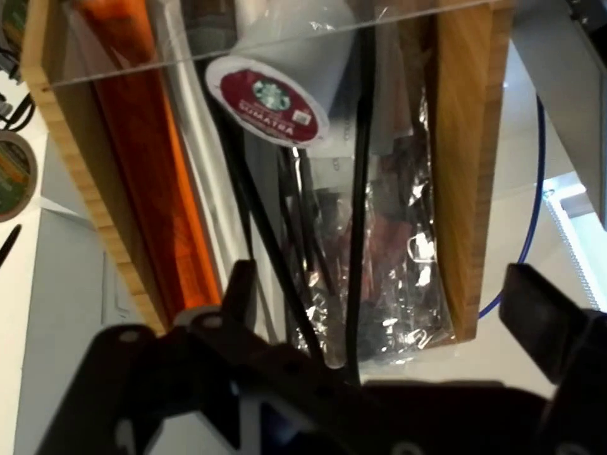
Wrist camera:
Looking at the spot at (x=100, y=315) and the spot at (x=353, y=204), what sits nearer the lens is the spot at (x=353, y=204).
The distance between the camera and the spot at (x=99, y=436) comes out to 3.1 inches.
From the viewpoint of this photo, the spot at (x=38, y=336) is 21.4 inches away.
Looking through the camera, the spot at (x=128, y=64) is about 7.2 inches away.
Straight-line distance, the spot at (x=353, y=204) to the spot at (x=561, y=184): 29.1 inches.
